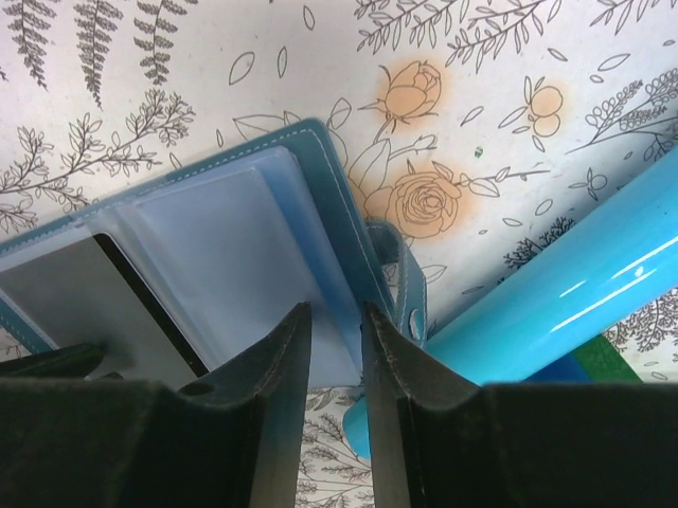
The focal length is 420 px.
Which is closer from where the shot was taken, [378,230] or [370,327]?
[370,327]

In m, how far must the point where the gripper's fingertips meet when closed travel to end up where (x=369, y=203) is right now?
0.04

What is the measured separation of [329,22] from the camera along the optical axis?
126 mm

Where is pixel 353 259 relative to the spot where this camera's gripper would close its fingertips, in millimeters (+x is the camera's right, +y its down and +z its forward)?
(7, -19, 4)

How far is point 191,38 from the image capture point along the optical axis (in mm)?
129

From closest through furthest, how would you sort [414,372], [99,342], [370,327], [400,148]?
[414,372] < [370,327] < [400,148] < [99,342]

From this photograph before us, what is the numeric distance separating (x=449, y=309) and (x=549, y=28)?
0.347 ft

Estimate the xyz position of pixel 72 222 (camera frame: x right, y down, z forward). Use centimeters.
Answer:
(-10.3, -1.4, 15.8)

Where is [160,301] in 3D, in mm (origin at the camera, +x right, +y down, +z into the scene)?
(-73, 17, 168)

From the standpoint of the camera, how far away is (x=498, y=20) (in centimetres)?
12.5

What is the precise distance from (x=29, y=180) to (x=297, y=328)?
119mm

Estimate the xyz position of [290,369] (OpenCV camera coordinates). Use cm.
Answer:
(-1.1, 2.5, 9.2)

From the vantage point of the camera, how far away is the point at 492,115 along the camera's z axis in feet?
0.45

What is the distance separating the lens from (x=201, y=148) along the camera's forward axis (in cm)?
14.5

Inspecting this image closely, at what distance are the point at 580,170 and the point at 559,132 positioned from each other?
1.7cm

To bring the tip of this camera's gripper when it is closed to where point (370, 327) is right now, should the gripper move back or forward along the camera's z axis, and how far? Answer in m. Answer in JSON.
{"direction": "back", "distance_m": 0.028}

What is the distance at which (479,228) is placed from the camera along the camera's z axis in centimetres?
15.7

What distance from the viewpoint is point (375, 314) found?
0.426 feet

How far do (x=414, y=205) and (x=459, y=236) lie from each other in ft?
0.07

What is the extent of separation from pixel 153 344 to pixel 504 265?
15.1cm

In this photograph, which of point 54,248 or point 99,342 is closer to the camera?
point 54,248

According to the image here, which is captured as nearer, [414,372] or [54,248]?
[414,372]

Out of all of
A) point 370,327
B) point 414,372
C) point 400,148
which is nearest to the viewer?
point 414,372

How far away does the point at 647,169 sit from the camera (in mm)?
134

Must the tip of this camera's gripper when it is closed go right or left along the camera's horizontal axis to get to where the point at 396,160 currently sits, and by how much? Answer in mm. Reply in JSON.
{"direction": "right", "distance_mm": 22}

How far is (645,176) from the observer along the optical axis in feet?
0.43

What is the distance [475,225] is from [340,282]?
0.06 meters
